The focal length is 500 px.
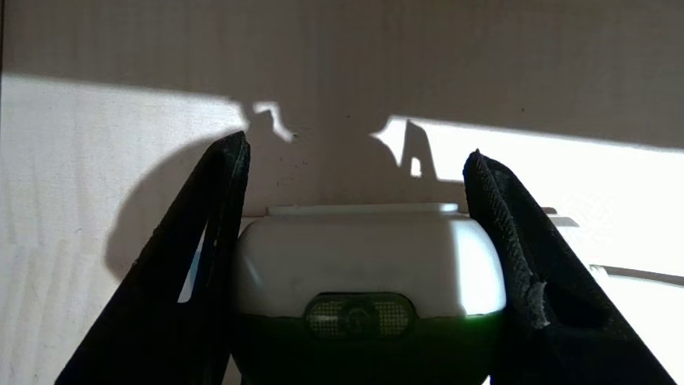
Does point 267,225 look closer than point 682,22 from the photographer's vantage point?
Yes

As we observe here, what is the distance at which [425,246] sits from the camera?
81 mm

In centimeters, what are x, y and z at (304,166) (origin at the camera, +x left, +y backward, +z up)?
(1.7, -22.3, 1.2)

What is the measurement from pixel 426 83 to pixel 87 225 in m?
0.17

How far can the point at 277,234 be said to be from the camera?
3.24 inches

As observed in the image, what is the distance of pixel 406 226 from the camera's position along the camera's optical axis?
0.08 m

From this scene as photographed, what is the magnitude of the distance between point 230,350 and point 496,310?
4.5 centimetres

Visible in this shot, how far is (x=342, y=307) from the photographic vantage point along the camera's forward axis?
7.6cm

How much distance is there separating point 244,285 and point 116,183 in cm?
17.2

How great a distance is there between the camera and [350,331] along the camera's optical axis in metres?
0.08

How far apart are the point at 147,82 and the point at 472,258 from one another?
0.18m

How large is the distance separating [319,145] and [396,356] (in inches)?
5.96

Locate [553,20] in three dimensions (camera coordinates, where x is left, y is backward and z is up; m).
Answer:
(-0.087, -0.208, 0.071)

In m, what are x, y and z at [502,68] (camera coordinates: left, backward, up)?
(-0.067, -0.212, 0.052)

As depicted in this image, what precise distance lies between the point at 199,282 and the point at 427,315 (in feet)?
0.12

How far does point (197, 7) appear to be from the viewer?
214 millimetres

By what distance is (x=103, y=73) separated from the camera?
219 mm

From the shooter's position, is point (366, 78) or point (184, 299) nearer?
point (184, 299)

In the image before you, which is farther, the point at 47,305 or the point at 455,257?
the point at 47,305

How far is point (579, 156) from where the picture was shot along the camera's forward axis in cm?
21.6

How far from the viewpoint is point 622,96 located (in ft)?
0.69
